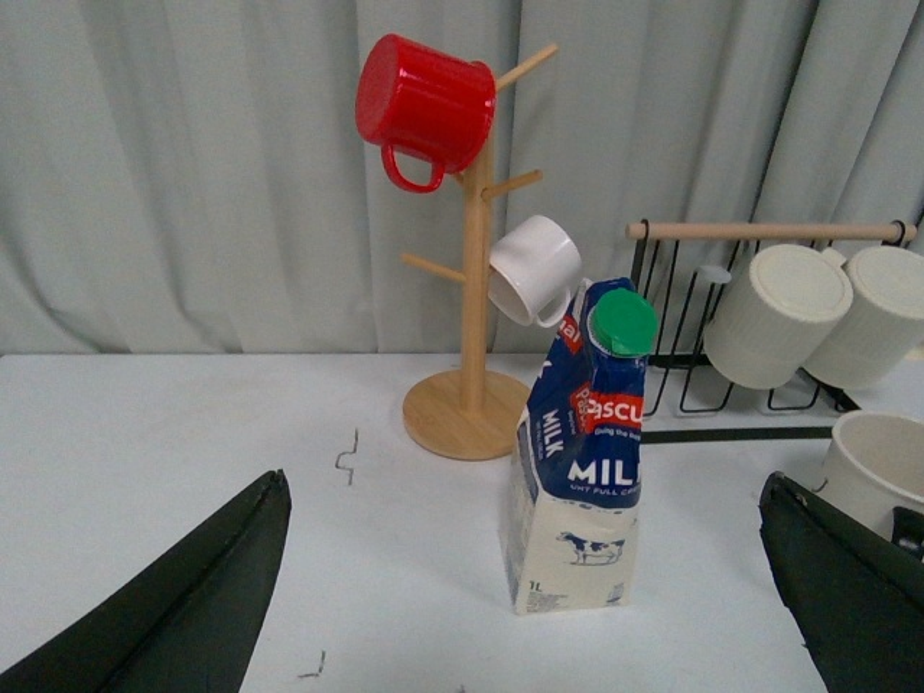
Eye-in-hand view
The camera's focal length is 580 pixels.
Roughly how far is the cup at (425, 101) from the wooden mug tree at (459, 412) in the actual scene? -> 27.2 centimetres
What's the grasp width for the small white mug at (777, 311)? -> 7.8 centimetres
For my lab report, what is the width of the cup at (425, 101)? -> 8.7 centimetres
